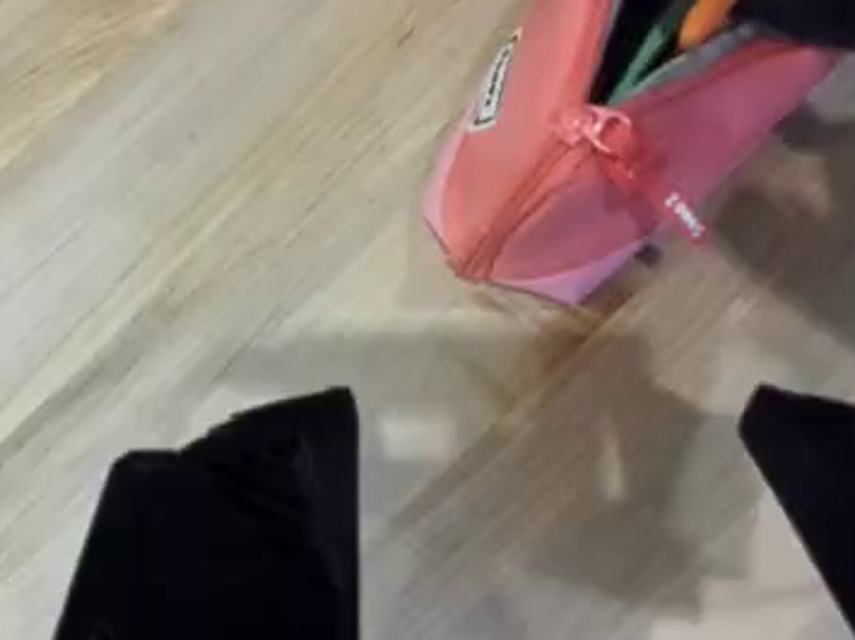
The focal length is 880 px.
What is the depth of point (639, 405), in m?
0.354
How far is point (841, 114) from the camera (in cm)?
35.6
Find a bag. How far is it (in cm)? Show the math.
Location: (569, 174)
Endpoints: (501, 51), (699, 205)
Apparent span = √((699 - 501)² + (205 - 51)²) = 251 px
Actual span ≈ 8.6 cm
Distance from the camera = focal length · actual span / apparent span = 880 · 8.6 / 251 = 30.2 cm
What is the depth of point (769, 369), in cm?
35.1
